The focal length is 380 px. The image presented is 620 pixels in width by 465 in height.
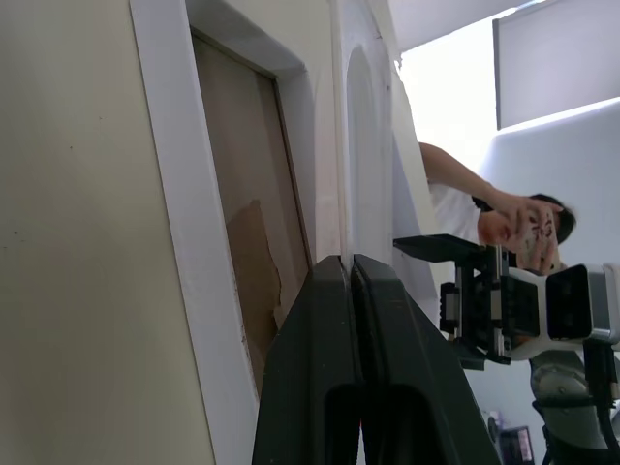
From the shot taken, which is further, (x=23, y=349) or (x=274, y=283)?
(x=274, y=283)

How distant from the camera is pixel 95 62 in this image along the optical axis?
0.355 ft

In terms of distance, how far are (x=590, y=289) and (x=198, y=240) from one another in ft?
0.772

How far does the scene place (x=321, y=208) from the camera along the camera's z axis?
0.113 m

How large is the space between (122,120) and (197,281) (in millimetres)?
54

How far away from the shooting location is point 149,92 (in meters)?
0.122

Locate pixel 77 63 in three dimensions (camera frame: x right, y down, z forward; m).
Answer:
(-0.064, -0.047, 0.103)

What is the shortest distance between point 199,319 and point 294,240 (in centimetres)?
8.1

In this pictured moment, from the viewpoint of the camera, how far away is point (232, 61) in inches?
6.79

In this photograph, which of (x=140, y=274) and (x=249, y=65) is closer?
(x=140, y=274)

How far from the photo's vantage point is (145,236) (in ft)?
0.369

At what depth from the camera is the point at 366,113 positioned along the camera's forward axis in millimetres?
158

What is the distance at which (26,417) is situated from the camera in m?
0.078

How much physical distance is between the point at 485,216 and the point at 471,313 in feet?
2.832

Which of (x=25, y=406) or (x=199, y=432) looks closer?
(x=25, y=406)

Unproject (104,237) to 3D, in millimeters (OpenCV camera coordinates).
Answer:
(-55, 1, 101)

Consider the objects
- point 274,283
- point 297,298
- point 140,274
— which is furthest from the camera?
point 274,283

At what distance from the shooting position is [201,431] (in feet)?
0.386

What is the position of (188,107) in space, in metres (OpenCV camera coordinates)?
(-0.040, -0.042, 0.124)

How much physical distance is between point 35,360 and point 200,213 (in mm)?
59

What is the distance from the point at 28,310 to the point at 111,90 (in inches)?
2.62

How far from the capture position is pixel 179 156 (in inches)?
4.82

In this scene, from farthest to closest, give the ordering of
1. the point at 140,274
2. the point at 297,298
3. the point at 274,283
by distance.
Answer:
the point at 274,283, the point at 140,274, the point at 297,298
